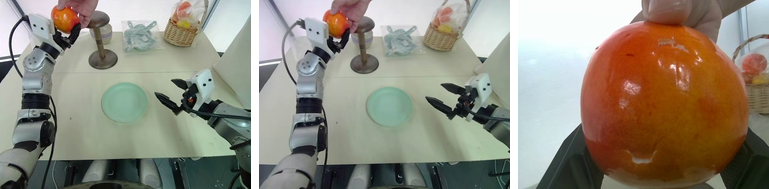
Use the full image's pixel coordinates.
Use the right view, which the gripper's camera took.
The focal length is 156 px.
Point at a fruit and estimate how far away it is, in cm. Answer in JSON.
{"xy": [663, 106], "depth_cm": 5.2}
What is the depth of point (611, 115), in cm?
5.4
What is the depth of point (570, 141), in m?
0.065
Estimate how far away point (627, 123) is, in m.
0.053
